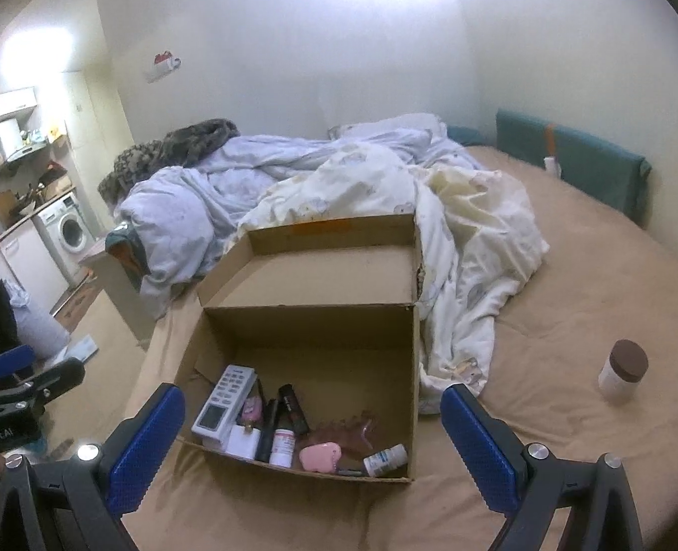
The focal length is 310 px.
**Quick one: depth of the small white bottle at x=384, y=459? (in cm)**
approx. 28.7 cm

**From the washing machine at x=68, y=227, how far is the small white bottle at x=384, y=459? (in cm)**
approx. 317.9 cm

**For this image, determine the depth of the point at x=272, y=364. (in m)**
approx. 0.426 m

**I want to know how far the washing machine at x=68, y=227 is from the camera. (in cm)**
approx. 203.1 cm

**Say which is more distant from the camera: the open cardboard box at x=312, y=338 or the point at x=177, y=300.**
the point at x=177, y=300

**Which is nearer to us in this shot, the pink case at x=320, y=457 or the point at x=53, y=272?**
the pink case at x=320, y=457

